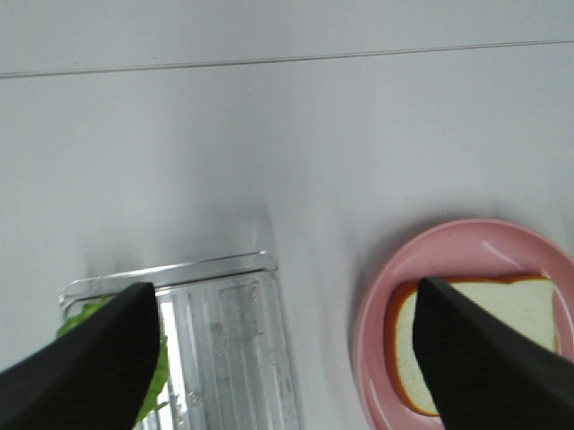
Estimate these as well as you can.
Q: To centre the bread slice at [518, 300] in the shot, which way should the camera pan, right or left?
A: right
Q: Would swinging the camera left bring the plate at [477, 246] closer to the middle of the image?
A: no
Q: If the robot was trying to centre the bread slice at [518, 300], did its aim overshoot to the right?
A: no
